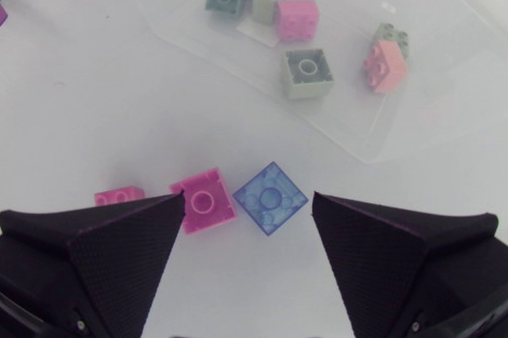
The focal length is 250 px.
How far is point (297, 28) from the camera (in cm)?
18.7
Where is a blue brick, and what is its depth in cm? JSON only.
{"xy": [269, 197], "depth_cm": 13.7}
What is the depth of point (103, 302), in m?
0.04
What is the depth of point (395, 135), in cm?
17.4
